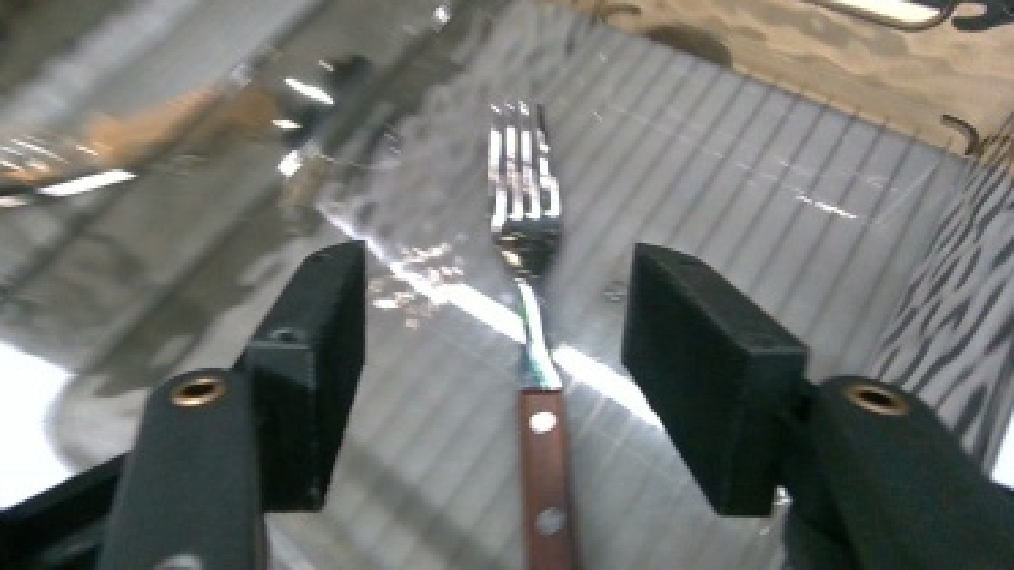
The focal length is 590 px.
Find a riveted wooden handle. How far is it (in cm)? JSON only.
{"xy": [549, 516], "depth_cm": 16.2}
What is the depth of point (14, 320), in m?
0.151
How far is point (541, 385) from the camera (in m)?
0.185
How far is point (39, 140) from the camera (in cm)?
27.9
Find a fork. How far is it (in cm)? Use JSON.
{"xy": [521, 181], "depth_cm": 22.6}
